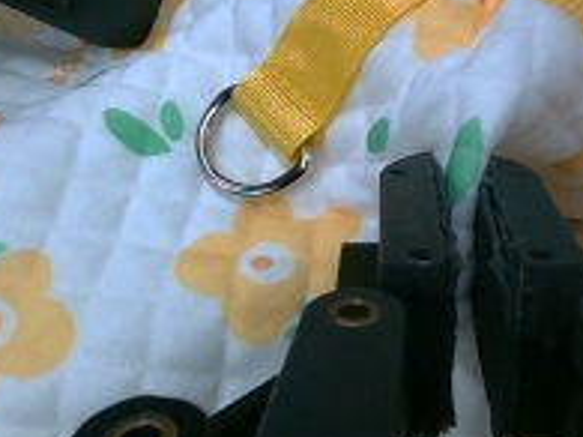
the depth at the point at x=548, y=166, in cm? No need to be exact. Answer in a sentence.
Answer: The camera is separated from the point at x=548, y=166 by 11 centimetres.
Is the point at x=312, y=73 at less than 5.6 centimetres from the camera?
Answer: no
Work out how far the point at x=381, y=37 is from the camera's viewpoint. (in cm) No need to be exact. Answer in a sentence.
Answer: The point at x=381, y=37 has a depth from the camera of 9 centimetres.
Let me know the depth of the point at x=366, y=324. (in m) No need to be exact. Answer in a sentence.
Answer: The z-distance from the camera to the point at x=366, y=324 is 0.07 metres.
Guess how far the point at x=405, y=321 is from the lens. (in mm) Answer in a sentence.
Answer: The point at x=405, y=321 sits 67 millimetres from the camera.
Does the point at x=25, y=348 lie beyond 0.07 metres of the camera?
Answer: yes
